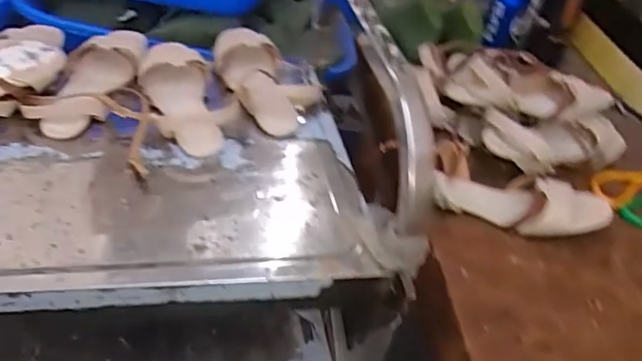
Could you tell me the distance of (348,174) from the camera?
0.667 m

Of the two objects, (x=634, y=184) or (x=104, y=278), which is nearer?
(x=104, y=278)

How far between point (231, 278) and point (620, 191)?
0.557 meters

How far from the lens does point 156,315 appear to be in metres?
0.784

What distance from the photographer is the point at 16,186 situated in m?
0.588

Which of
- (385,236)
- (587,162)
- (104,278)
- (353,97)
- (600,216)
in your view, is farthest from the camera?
(353,97)

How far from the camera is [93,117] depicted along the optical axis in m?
0.673

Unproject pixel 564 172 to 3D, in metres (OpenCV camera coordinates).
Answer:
(0.326, -0.010, 0.792)

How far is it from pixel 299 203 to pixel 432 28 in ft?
2.055

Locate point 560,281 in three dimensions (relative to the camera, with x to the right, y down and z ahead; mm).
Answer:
(260, 111, 635)

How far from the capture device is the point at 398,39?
1.142m

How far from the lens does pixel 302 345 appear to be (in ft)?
2.586

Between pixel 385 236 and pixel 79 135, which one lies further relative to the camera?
pixel 79 135

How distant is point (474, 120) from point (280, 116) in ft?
0.920

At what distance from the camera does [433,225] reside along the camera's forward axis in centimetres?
66.2

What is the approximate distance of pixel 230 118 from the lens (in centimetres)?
69.4

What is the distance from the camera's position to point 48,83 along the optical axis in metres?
0.703

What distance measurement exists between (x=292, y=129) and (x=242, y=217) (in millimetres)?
182

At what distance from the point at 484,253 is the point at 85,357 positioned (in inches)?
21.11

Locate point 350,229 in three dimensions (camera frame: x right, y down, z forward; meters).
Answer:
(0.030, 0.052, 0.592)

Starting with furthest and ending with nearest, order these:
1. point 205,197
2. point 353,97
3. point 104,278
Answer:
point 353,97 → point 205,197 → point 104,278

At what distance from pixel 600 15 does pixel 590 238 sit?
53.7 cm

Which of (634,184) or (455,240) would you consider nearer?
(455,240)
